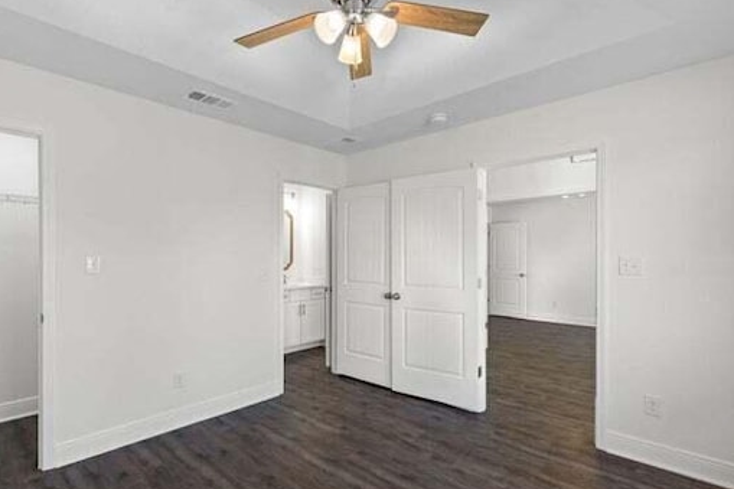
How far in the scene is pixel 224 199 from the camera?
340cm

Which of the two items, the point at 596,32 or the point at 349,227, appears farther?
the point at 349,227

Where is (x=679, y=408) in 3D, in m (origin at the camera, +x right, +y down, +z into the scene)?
(1.94, 1.03, 2.70)

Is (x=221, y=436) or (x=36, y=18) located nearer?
(x=36, y=18)

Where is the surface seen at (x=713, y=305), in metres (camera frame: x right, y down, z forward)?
(2.06, 0.36, 2.61)

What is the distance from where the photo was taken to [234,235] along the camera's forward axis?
3.48 meters

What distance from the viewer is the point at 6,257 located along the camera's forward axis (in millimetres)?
3143

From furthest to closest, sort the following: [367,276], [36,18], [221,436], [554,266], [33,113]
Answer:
[554,266]
[367,276]
[221,436]
[33,113]
[36,18]

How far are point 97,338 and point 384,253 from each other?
8.56 feet

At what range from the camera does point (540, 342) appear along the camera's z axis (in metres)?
6.21

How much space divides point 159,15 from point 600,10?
8.06ft

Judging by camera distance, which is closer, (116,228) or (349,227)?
(116,228)

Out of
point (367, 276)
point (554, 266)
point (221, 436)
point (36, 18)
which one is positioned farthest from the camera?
point (554, 266)

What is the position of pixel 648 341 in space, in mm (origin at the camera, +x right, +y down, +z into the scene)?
(1832, 636, 2817)

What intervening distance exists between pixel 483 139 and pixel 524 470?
8.30 ft

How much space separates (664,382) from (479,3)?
104 inches

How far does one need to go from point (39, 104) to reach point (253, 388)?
2.76 meters

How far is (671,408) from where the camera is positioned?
107 inches

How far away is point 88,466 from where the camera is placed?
7.95 feet

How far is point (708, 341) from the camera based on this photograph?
263 cm

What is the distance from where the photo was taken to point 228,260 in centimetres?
343

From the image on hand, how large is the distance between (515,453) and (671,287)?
1.48 m

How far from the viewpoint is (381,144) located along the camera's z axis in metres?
4.23
